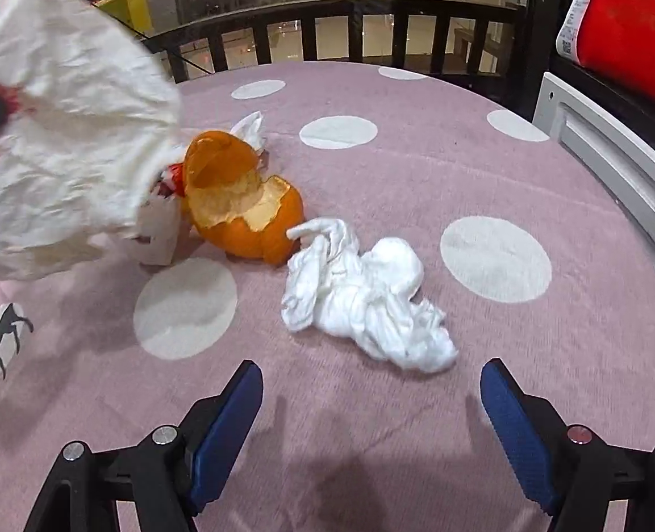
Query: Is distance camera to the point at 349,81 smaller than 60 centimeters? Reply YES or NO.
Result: YES.
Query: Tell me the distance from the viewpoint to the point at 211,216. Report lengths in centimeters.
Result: Maybe 19.1 centimeters.
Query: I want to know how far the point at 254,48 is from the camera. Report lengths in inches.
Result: It's 35.7 inches away.
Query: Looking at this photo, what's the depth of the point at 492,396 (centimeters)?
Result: About 9.9 centimeters from the camera.
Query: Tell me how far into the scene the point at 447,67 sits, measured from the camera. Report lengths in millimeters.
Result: 1017 millimeters.
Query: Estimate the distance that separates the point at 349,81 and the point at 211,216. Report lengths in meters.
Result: About 0.303 meters.
